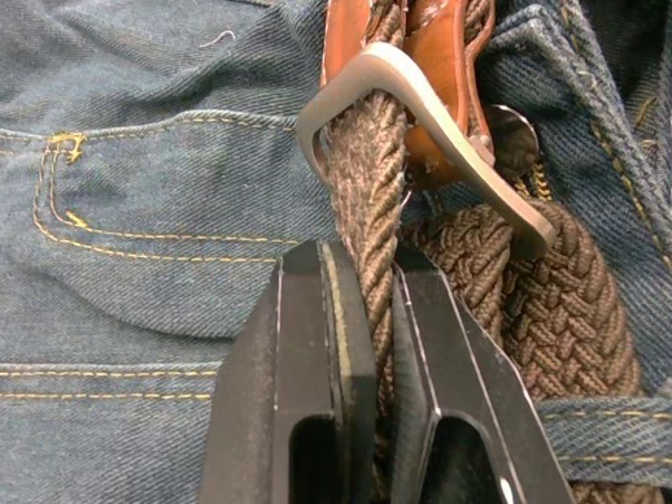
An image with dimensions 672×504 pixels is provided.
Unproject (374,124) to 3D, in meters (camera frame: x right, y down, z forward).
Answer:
(0.006, -0.020, 0.080)

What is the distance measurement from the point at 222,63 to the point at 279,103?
22 mm

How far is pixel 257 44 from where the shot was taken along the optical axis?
0.14 metres

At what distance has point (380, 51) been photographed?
0.08 m

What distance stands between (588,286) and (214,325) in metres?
0.07

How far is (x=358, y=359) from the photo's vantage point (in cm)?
6.4

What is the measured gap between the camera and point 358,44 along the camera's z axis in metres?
0.09

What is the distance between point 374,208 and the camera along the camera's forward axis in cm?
7.5

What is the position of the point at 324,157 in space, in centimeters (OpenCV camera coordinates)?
(-0.2, -1.9, 10.3)

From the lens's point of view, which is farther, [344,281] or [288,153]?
[288,153]

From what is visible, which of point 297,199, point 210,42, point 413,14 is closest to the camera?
point 413,14

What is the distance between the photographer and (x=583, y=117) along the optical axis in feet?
0.30

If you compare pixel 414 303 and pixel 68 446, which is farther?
pixel 68 446

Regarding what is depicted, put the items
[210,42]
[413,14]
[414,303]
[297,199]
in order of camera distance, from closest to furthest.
[414,303] < [413,14] < [297,199] < [210,42]

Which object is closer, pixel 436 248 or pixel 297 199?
pixel 436 248

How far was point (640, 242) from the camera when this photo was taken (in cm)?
9.3

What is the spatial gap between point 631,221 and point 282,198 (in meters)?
0.07

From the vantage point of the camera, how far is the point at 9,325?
0.437 ft

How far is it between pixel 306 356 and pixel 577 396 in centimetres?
4.5

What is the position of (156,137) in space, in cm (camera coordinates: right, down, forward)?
(-5.0, -3.2, 13.9)

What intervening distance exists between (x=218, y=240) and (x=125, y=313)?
29 millimetres

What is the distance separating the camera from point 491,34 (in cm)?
8.7

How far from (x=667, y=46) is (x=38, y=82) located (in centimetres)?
18.1
